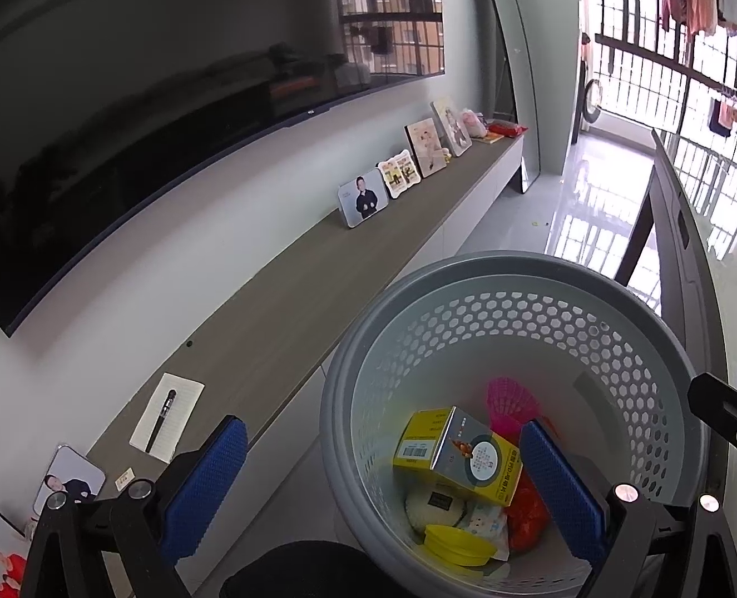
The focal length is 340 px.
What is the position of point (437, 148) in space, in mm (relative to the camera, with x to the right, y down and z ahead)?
(244, -552, 1144)

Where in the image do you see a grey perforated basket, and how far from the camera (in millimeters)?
(629, 319), 218 millimeters

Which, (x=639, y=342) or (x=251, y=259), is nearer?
(x=639, y=342)

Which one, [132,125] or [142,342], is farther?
[142,342]

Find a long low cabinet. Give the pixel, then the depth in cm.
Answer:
(295, 308), 72.9 cm

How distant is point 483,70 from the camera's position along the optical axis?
5.115 ft

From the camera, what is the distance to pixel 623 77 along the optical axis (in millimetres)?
2252

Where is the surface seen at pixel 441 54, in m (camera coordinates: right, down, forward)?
(0.257, -0.915, 1.009)

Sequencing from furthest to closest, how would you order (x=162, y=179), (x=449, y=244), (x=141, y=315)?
(x=449, y=244)
(x=141, y=315)
(x=162, y=179)

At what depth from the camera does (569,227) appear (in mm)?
1552

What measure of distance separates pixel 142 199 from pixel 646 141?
4.03 metres

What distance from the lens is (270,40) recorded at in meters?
0.52

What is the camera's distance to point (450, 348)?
1.039ft

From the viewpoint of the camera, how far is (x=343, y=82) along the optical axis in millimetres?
723

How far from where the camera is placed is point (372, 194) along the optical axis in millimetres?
955

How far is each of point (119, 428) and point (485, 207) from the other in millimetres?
1400

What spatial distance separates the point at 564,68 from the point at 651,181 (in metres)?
1.44

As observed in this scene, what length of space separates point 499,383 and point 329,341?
0.39m

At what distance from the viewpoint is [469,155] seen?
4.135 feet
